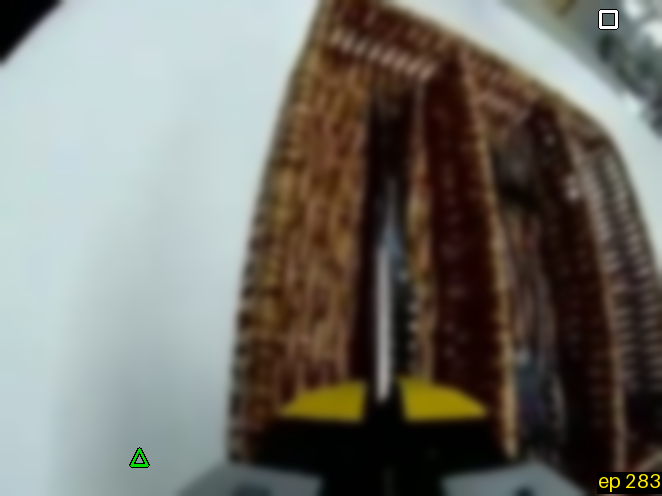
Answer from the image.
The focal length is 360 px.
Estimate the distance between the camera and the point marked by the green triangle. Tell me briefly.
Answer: I'd estimate 0.102 meters.
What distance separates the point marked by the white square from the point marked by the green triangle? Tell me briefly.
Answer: About 5.154 meters, straight-line.
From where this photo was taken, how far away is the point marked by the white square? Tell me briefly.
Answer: Looks like 2.724 meters.
